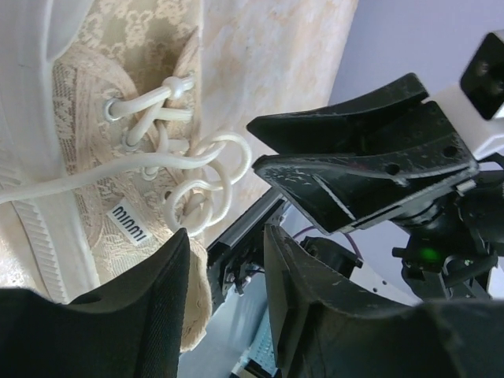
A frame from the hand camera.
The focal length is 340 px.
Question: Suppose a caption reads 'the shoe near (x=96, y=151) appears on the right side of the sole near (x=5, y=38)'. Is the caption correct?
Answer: yes

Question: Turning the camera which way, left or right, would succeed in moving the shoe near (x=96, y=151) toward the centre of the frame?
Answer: left

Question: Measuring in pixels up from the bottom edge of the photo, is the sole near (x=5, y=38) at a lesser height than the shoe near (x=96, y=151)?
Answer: no

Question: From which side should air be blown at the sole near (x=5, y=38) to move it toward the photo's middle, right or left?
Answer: left

